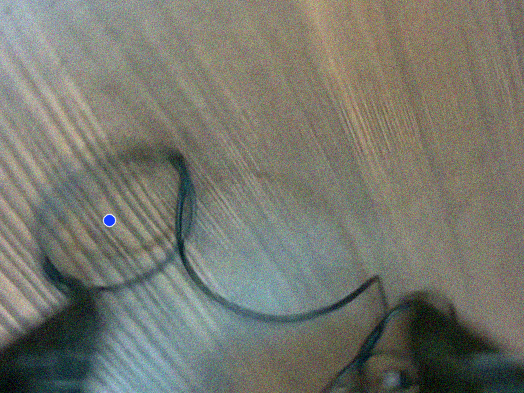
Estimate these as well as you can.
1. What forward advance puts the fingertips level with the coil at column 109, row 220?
approx. 0.114 m
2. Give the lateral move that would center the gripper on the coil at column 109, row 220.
left 0.081 m
